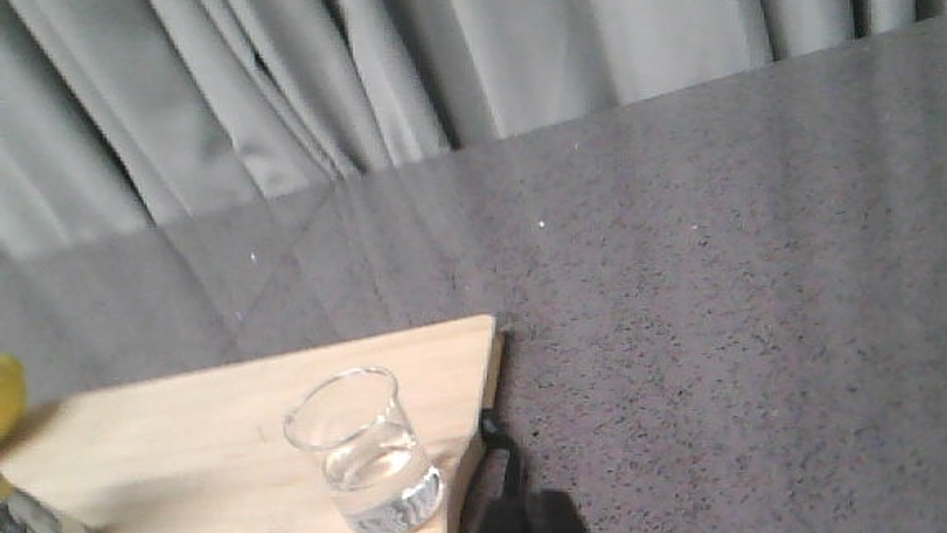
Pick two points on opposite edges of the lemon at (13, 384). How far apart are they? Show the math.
True size ~ 4.3 cm
Edges: (13, 357), (13, 426)
Apparent size = 426 - 357 = 69 px
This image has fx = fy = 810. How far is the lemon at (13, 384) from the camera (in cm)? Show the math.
Depth = focal length * true size / apparent size = 810 * 4.3 / 69 = 50.5 cm
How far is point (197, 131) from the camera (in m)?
0.774
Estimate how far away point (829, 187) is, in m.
0.499
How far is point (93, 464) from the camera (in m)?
0.458
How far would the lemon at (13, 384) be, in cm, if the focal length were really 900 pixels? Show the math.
Depth = focal length * true size / apparent size = 900 * 4.3 / 69 = 56.1 cm
